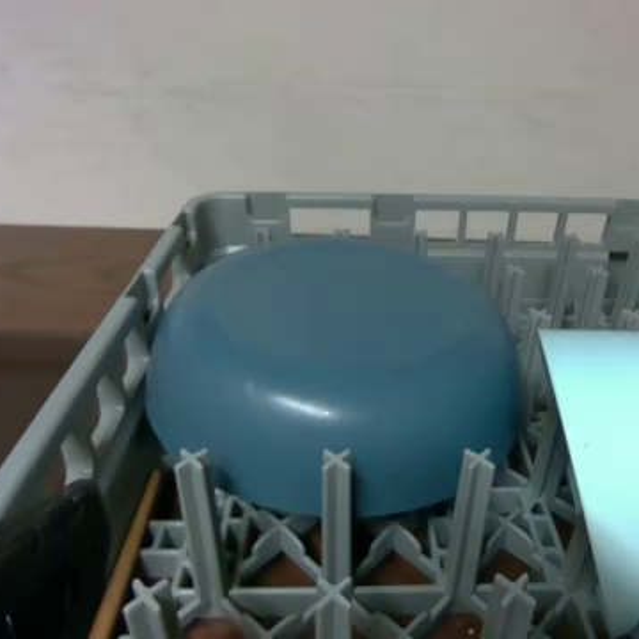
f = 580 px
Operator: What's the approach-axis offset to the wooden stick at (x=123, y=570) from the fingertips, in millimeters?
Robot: The wooden stick at (x=123, y=570) is 105 mm ahead.
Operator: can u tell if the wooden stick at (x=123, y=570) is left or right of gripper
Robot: Going by the photo, left.
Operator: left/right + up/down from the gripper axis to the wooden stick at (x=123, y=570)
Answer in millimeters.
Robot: Shift 110 mm to the left and 129 mm down.
